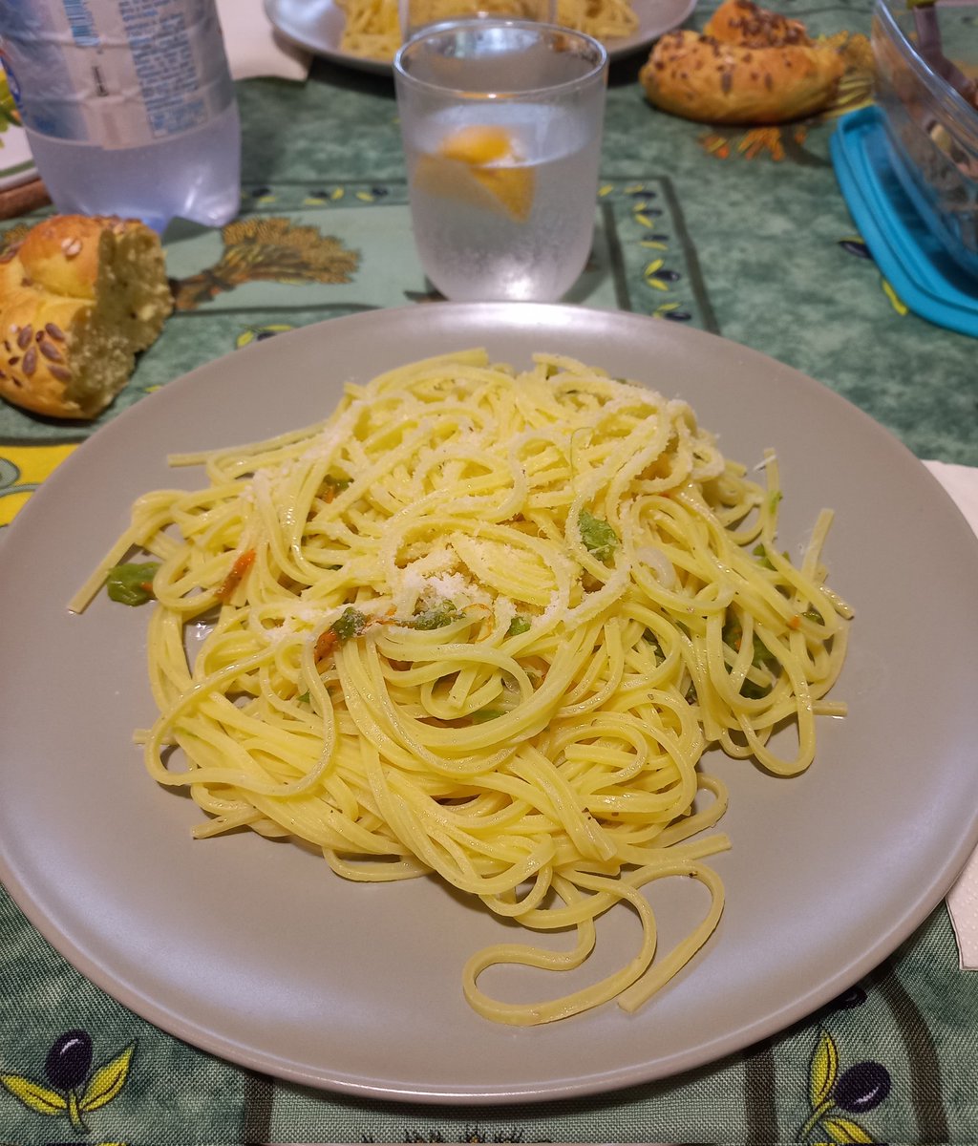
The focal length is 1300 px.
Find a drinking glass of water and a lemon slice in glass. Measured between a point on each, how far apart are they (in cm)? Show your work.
Drinking glass of water: pixel (502, 155), depth ~ 41.6 cm
Lemon slice in glass: pixel (479, 172), depth ~ 41.8 cm
Difference across the image ~ 0.9 cm
Depth difference = 41.8 - 41.6 = 0.2 cm
Straight-line distance = sqrt(difference across the image**2 + depth difference**2) = sqrt(0.9**2 + 0.2**2) = 0.9 cm
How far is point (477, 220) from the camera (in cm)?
43.3
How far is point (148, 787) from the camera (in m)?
0.305
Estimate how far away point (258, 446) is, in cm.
37.6
